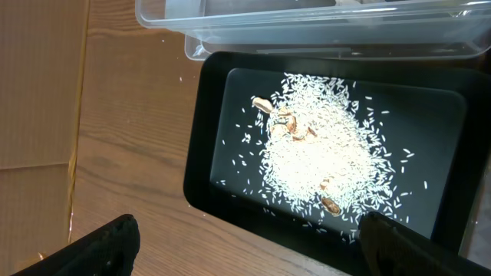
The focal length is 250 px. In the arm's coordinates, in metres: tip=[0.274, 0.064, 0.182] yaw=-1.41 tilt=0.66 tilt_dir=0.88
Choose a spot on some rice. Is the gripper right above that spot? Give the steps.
Rice: pixel (314, 153)
Going straight down, the gripper lands at: (327, 174)
Offset right in the picture ≈ -0.014 m
Offset up in the picture ≈ 0.021 m
Picture right, in the arm's axes = (cos(yaw), sin(yaw)) = (cos(-1.41), sin(-1.41)) = (0.160, -0.987)
Picture up, in the arm's axes = (-sin(yaw), cos(yaw)) = (0.987, 0.160)
Move = offset right × picture right + offset up × picture up = -0.014 × (0.160, -0.987) + 0.021 × (0.987, 0.160) = (0.018, 0.017) m
Goal = tip + move = (0.274, 0.064) + (0.018, 0.017) = (0.292, 0.081) m
Length of the move = √(0.018² + 0.017²) = 0.025 m
Lined up (within 0.02 m)? 0.025 ≥ 0.02, so no
